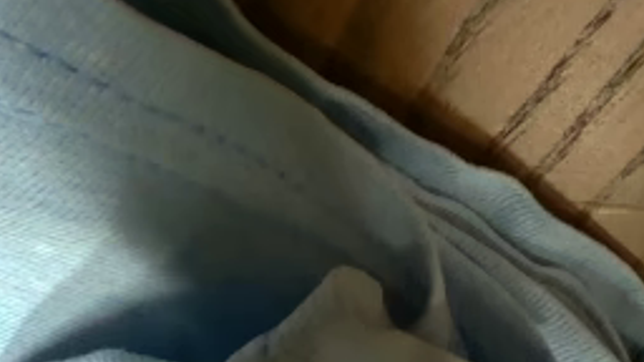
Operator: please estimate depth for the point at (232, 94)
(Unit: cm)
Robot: 9.4 cm
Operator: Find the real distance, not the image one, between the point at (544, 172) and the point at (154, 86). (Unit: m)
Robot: 0.050 m
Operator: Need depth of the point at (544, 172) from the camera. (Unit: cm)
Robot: 10.6 cm
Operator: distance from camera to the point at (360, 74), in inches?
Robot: 3.9 in
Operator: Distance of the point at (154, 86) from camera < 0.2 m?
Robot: yes
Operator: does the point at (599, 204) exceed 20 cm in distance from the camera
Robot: no
